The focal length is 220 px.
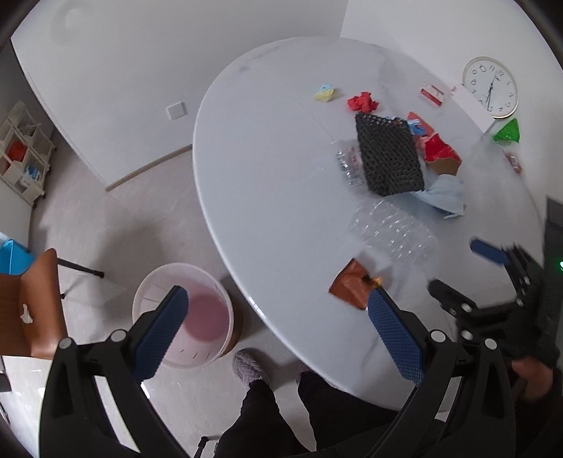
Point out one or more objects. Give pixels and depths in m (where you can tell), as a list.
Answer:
- pale blue mask (444, 192): 0.280 m
- black foam mesh (388, 155)
- brown snack wrapper (350, 286): 0.250 m
- small red-white box (432, 94): 0.472 m
- brown chair (31, 305)
- green packet (507, 131)

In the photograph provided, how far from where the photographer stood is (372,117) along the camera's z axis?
0.285 metres

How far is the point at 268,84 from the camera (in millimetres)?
414

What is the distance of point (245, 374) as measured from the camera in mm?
764

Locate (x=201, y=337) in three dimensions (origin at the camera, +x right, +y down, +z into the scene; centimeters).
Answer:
(-25.4, 34.4, 60.7)

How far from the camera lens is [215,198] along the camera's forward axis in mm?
294

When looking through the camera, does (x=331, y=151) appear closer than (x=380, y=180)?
No

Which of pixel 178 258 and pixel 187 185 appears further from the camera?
pixel 187 185

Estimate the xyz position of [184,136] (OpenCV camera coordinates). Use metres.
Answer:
(-0.588, -0.567, 1.160)

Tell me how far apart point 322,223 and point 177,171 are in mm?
1193

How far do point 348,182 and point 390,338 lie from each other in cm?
27.0

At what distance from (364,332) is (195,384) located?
3.097 ft

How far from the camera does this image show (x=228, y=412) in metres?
0.734

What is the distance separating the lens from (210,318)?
641 mm

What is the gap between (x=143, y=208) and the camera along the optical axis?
3.580 ft

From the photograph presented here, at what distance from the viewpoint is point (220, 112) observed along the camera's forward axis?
0.367m

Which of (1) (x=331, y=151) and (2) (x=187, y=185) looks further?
(2) (x=187, y=185)

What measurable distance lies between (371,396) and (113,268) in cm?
127.7
